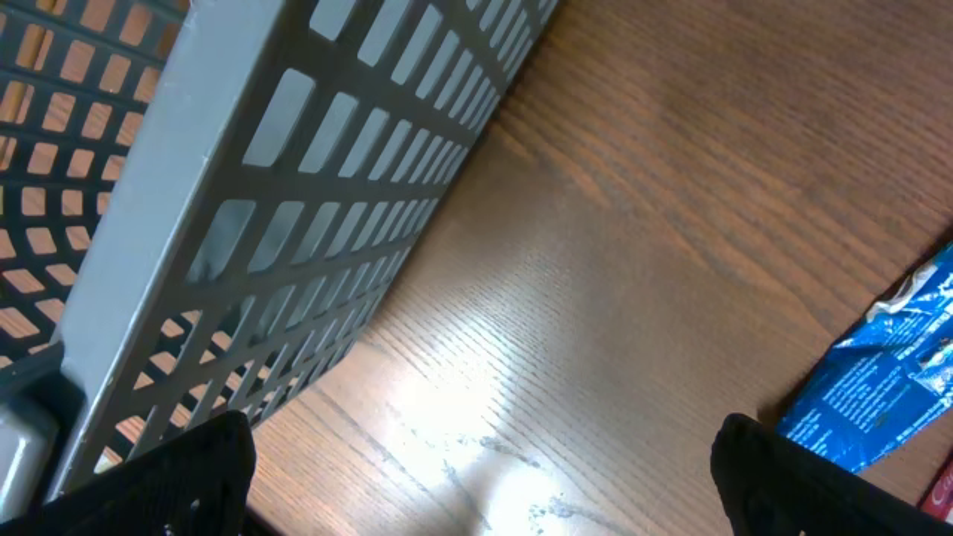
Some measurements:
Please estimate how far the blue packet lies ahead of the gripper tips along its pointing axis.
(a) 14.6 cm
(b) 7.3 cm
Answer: a
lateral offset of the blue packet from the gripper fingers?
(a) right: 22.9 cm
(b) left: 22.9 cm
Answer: a
